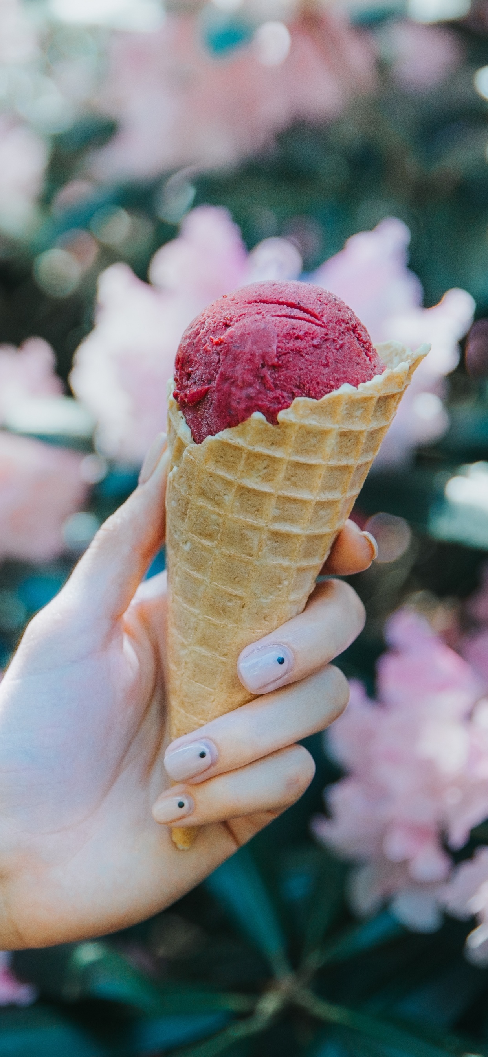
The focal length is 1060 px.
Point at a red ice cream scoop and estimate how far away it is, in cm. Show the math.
Pixel: (267, 353)
Edge pixels: (177, 385), (360, 323)
Size in pixels = √((360 - 177)² + (385 - 323)²) = 193 px
Real size ≈ 5.0 cm
Distance = focal length × real size / size in pixels = 1060 × 5.0 / 193 = 27.5 cm
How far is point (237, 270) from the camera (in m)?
0.374
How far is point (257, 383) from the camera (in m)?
0.268
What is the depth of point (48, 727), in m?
0.319
